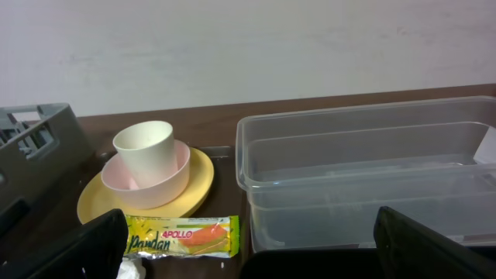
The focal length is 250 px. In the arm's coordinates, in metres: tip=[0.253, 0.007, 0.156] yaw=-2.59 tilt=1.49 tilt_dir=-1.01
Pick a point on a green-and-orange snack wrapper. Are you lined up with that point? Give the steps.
Green-and-orange snack wrapper: at (160, 236)
Where the gripper would land if lowered vertically: below the picture
Offset right in the picture ≈ -0.111 m
Offset up in the picture ≈ 0.116 m
Picture right, in the arm's axes = (cos(yaw), sin(yaw)) = (cos(-2.59), sin(-2.59)) = (-0.852, -0.524)
Picture up, in the arm's axes = (-sin(yaw), cos(yaw)) = (0.524, -0.852)
Move = offset right * picture right + offset up * picture up = -0.111 * (-0.852, -0.524) + 0.116 * (0.524, -0.852) = (0.155, -0.041) m
Goal = tip + move = (0.253, 0.007) + (0.155, -0.041) = (0.408, -0.034) m
Distance to move = sqrt(0.155^2 + (-0.041)^2) = 0.160 m
Lined up (within 0.02 m)? 0.160 >= 0.02, so no
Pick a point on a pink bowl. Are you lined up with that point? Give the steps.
Pink bowl: at (152, 197)
Where the gripper would land if lowered vertically: below the picture
Offset right in the picture ≈ -0.135 m
Offset up in the picture ≈ 0.171 m
Picture right, in the arm's axes = (cos(yaw), sin(yaw)) = (cos(-2.59), sin(-2.59)) = (-0.852, -0.524)
Picture up, in the arm's axes = (-sin(yaw), cos(yaw)) = (0.524, -0.852)
Move = offset right * picture right + offset up * picture up = -0.135 * (-0.852, -0.524) + 0.171 * (0.524, -0.852) = (0.205, -0.075) m
Goal = tip + move = (0.253, 0.007) + (0.205, -0.075) = (0.458, -0.068) m
Distance to move = sqrt(0.205^2 + (-0.075)^2) = 0.218 m
Lined up (within 0.02 m)? 0.218 >= 0.02, so no
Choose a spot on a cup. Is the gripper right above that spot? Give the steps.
Cup: at (143, 132)
Where the gripper would land if lowered vertically: below the picture
Offset right in the picture ≈ -0.154 m
Offset up in the picture ≈ 0.239 m
Picture right, in the arm's axes = (cos(yaw), sin(yaw)) = (cos(-2.59), sin(-2.59)) = (-0.852, -0.524)
Picture up, in the arm's axes = (-sin(yaw), cos(yaw)) = (0.524, -0.852)
Move = offset right * picture right + offset up * picture up = -0.154 * (-0.852, -0.524) + 0.239 * (0.524, -0.852) = (0.256, -0.123) m
Goal = tip + move = (0.253, 0.007) + (0.256, -0.123) = (0.509, -0.116) m
Distance to move = sqrt(0.256^2 + (-0.123)^2) = 0.284 m
Lined up (within 0.02 m)? 0.284 >= 0.02, so no
